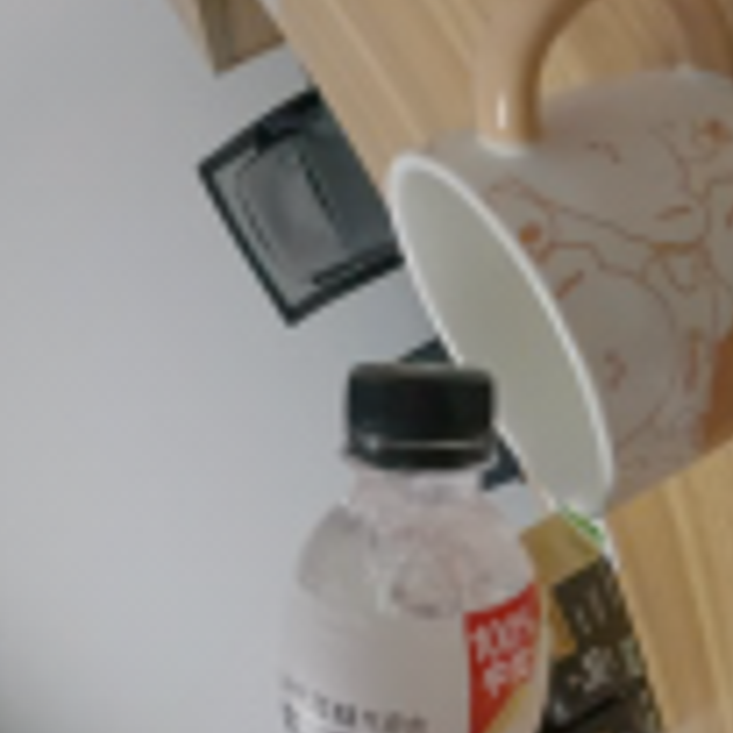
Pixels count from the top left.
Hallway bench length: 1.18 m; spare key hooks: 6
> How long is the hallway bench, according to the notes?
The hallway bench is 1.18 m long.
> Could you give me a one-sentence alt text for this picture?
A clear bottle with a black cap stands in front of a decorated mug, with light wood and a pale grey surface around them.
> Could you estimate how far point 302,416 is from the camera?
About 1.69 m.
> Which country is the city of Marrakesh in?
Morocco
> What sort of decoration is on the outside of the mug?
Orange-brown line drawings
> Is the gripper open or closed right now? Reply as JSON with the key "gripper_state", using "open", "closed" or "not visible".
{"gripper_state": "not visible"}
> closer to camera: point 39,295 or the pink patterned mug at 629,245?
The pink patterned mug at 629,245.
